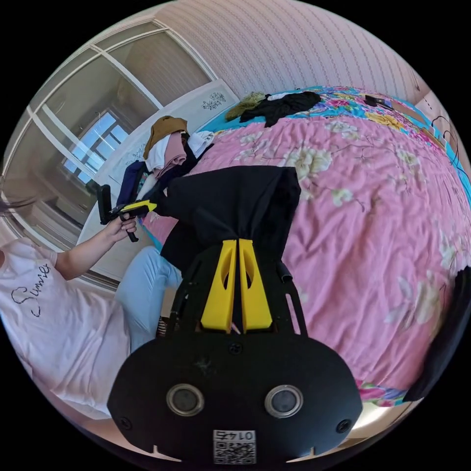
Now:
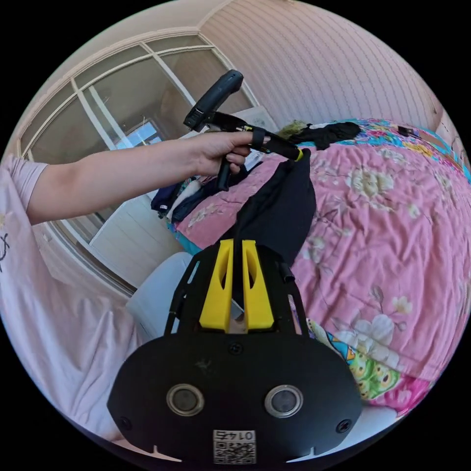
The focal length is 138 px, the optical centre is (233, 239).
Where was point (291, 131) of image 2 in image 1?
[247, 105]
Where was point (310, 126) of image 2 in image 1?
[268, 98]
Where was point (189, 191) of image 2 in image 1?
[147, 186]
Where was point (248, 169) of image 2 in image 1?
[197, 155]
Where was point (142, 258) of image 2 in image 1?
[122, 253]
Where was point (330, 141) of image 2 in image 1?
[281, 115]
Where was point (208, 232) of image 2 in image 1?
[164, 227]
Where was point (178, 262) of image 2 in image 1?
[146, 256]
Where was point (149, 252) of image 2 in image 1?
[128, 247]
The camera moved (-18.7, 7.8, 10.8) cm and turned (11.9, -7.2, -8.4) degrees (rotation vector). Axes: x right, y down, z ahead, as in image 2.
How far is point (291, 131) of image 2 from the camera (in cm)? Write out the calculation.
Match in image 1: (247, 105)
Lens distortion: too large to triangulate
Estimated depth ≈ 135.7 cm
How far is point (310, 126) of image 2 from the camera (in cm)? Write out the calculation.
Match in image 1: (268, 98)
Lens distortion: too large to triangulate
Estimated depth ≈ 125.4 cm
